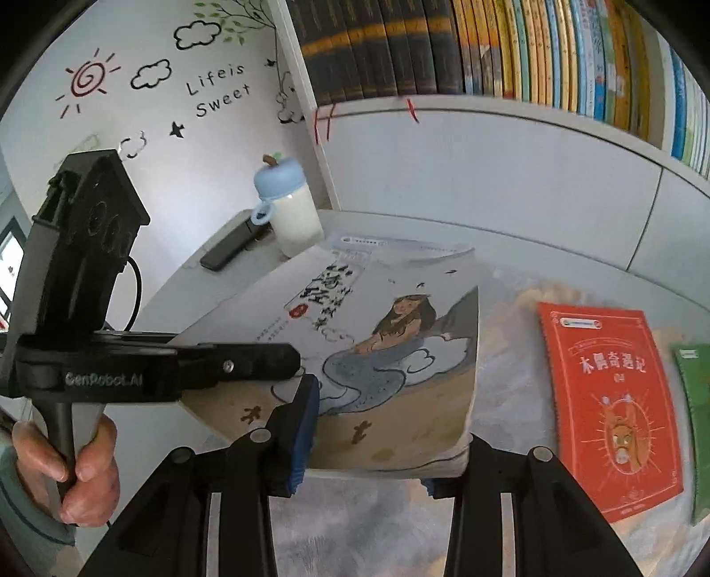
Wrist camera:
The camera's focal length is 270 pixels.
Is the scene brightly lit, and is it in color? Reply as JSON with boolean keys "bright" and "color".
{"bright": true, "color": true}
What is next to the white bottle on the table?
A dark, flat, rectangular object lies next to the white bottle.
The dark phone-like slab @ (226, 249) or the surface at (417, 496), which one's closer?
surface at (417, 496)
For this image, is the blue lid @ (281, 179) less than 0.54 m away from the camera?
Yes
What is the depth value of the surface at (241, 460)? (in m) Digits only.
0.066
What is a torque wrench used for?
A torque wrench is used to tighten bolts or nuts to a set torque.
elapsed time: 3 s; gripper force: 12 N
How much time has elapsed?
The elapsed time is 3 seconds.
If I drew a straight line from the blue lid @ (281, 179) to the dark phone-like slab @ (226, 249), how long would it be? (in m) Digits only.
0.216
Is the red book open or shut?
Shut
